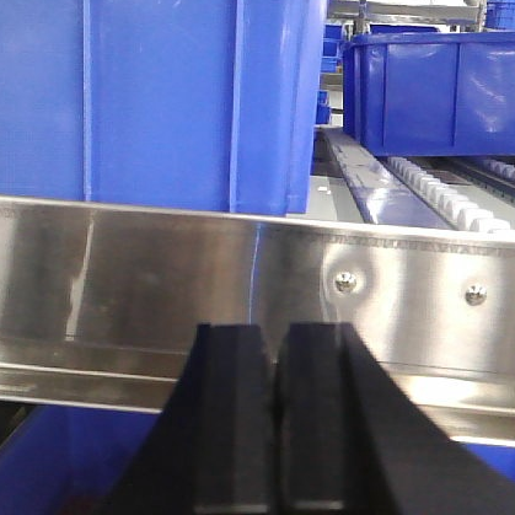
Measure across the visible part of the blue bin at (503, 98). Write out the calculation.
Actual size ≈ 17.3 cm
Edges: (503, 32), (503, 154)
Size in pixels = 154 - 32 = 122 px
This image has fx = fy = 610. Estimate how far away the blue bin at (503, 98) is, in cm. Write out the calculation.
Distance = focal length × actual size / size in pixels = 610 × 17.3 / 122 = 86.5 cm
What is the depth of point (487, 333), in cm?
27.8
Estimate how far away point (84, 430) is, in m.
0.87
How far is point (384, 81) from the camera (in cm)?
87.4
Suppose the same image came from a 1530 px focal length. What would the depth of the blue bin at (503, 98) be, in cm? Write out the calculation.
Distance = focal length × actual size / size in pixels = 1530 × 17.3 / 122 = 217.0 cm
